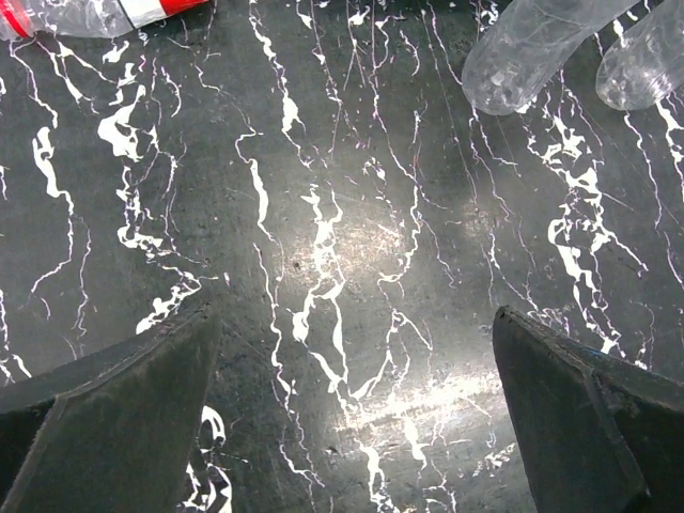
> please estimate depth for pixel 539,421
0.109 metres
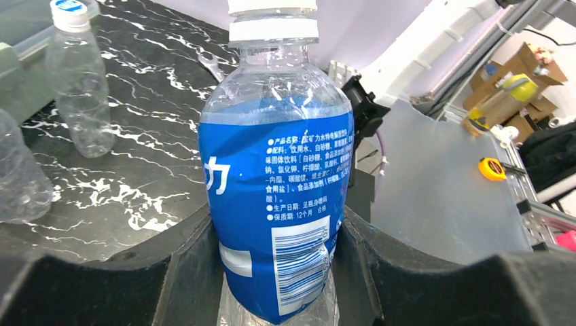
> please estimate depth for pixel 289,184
0.090 metres
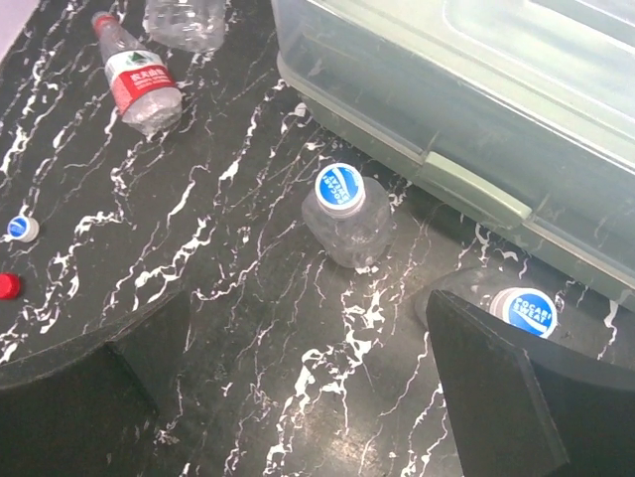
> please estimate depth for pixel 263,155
0.506 metres
